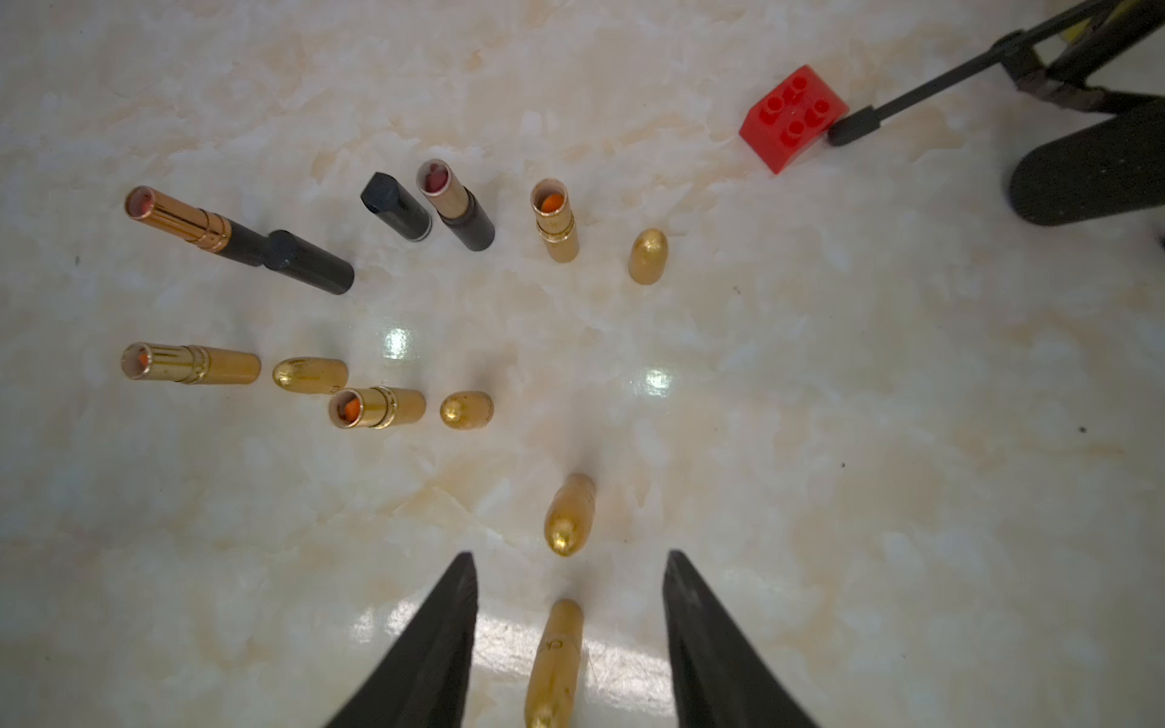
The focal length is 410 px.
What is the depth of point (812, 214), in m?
0.23
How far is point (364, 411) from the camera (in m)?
0.18
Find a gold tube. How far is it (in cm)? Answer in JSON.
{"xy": [555, 219], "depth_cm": 17.9}
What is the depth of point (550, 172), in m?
0.25
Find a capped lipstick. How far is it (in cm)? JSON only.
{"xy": [555, 661], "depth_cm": 17.1}
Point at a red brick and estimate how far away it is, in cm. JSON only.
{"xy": [791, 119], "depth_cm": 21.5}
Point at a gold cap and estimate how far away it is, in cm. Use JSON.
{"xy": [647, 255], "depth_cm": 19.9}
